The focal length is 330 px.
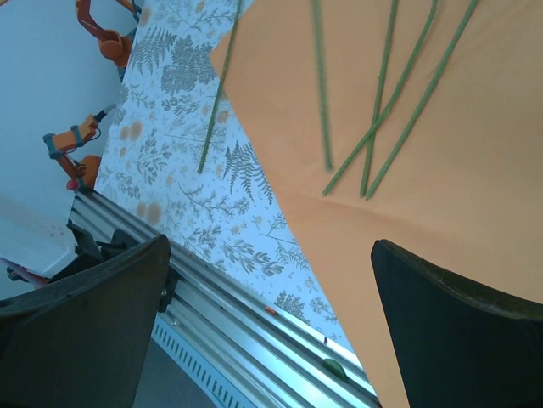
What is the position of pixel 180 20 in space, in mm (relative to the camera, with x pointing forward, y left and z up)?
(599, 168, 328)

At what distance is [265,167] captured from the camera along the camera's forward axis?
0.441 metres

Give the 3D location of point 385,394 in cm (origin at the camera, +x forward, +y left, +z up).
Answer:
(32.2, -10.9, -18.7)

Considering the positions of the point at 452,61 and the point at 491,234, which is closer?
the point at 491,234

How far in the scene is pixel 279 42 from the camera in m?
0.452

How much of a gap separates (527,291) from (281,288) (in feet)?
0.795

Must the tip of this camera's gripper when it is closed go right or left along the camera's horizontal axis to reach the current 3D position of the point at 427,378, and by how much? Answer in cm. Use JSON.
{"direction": "right", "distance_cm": 4.7}

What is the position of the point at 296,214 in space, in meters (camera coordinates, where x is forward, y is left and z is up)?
(0.405, -0.028, -0.014)

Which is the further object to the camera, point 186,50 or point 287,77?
point 186,50

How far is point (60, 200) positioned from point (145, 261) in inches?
29.95

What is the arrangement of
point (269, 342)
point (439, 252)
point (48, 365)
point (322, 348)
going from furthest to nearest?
point (269, 342), point (322, 348), point (439, 252), point (48, 365)

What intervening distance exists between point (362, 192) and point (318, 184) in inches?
2.20

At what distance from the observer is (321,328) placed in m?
0.368

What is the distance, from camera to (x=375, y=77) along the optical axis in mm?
365

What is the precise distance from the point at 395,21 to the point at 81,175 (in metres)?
0.717

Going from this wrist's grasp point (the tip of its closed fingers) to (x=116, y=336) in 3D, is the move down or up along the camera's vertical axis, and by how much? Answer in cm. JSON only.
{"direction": "down", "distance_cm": 2.2}

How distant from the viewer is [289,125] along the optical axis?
426 millimetres

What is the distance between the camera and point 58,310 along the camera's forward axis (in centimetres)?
7.4

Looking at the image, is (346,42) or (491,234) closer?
(491,234)

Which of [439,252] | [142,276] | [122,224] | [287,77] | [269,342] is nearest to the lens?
[142,276]

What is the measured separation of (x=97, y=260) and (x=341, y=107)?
0.397 m

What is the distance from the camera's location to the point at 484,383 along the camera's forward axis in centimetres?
7.2

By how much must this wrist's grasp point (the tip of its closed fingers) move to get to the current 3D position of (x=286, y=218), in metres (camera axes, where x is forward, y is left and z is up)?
(0.264, -0.018, -0.001)

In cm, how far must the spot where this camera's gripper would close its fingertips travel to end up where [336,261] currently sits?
23.4

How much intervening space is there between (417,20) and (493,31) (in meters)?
0.073

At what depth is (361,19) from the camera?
0.383 meters

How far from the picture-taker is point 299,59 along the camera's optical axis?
429 mm
